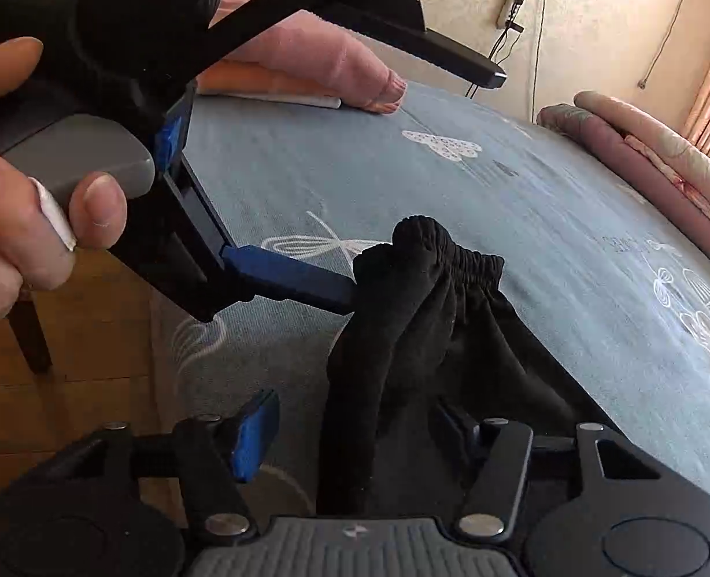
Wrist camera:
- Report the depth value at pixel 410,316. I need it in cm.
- Roughly 17.9 centimeters.
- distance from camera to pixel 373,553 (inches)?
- Roughly 2.0 inches.
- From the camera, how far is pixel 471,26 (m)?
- Roughly 1.286 meters.
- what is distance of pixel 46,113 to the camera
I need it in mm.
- Roughly 88 millimeters.
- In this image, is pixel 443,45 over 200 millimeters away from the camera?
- No.
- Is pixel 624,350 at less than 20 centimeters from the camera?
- No.
